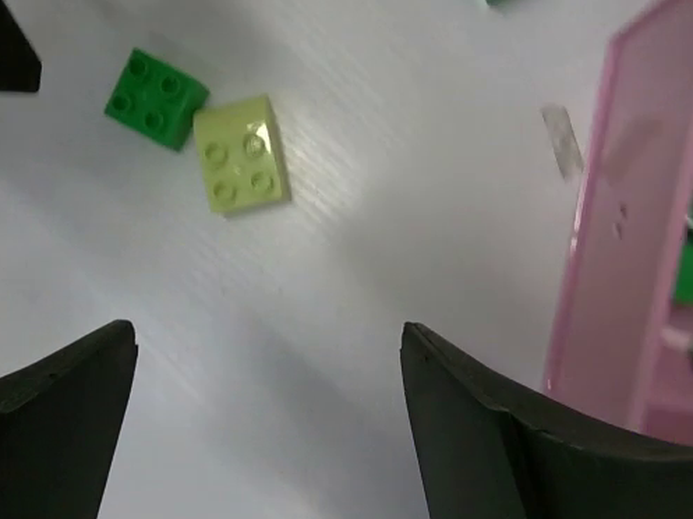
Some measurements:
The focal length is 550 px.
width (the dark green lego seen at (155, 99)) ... 3.3 cm.
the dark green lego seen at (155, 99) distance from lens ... 22.7 cm.
